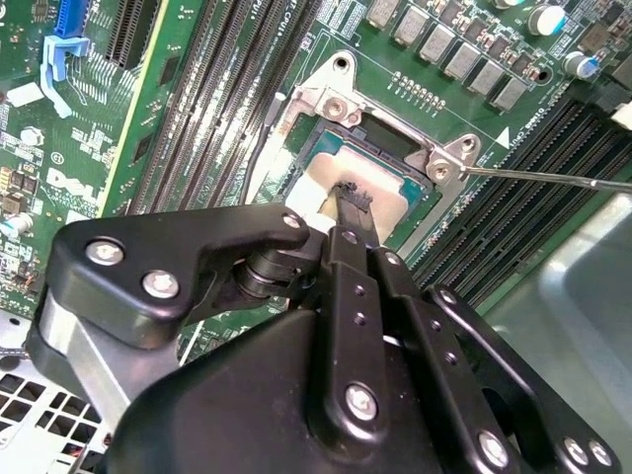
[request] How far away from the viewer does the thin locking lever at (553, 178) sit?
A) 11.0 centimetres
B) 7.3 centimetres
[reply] A
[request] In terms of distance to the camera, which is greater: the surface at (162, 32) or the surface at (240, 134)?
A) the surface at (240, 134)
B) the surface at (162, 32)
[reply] A
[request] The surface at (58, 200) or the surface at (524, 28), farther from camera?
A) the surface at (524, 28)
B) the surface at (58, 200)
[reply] B
